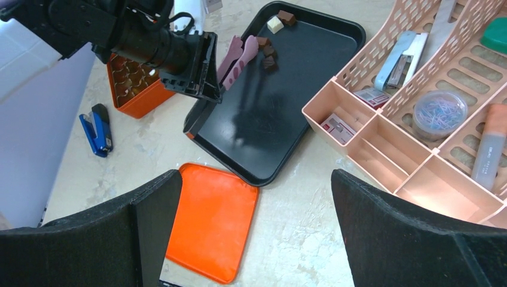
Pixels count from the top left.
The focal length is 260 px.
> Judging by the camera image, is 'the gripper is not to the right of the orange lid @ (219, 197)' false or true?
false
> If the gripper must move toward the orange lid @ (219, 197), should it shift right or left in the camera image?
left
